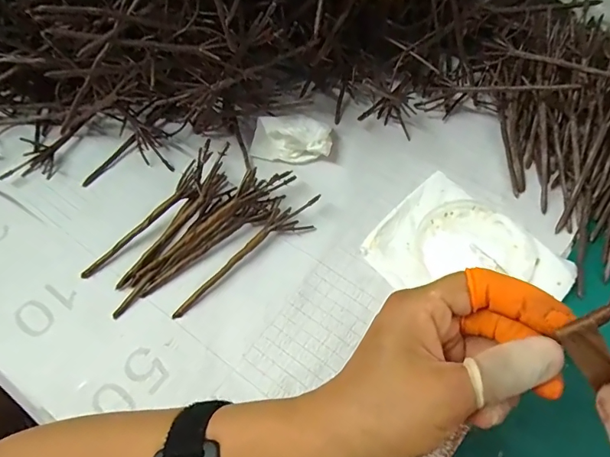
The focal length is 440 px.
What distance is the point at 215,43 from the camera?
336 mm

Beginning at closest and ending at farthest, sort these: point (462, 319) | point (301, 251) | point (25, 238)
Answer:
point (462, 319)
point (301, 251)
point (25, 238)

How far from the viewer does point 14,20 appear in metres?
0.419

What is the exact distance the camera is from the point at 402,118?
402 millimetres

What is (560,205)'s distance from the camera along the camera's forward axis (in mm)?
350

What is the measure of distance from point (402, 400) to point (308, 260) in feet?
0.563

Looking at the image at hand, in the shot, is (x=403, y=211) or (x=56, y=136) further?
(x=56, y=136)

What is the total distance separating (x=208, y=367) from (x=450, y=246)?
0.202 m

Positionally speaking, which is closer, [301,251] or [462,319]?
[462,319]

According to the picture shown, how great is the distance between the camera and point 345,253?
0.346m

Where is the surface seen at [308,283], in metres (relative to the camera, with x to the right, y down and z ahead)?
(0.003, 0.042, 0.336)

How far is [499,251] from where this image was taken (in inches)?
13.12

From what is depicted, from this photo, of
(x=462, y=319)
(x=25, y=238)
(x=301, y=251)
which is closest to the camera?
(x=462, y=319)

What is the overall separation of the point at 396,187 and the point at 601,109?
17.8 cm

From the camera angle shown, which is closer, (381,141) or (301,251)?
(301,251)

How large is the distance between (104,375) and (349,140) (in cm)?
27.1

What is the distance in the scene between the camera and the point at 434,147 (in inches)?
15.45

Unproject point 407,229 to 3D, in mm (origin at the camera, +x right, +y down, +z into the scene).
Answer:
(83, 1, 348)

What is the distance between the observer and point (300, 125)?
0.383 meters

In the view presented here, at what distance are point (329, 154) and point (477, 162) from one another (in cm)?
13.1

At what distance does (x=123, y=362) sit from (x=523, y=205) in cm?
33.1

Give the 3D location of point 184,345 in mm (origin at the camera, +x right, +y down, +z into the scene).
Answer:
(-86, 84, 321)

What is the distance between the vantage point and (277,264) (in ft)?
1.132
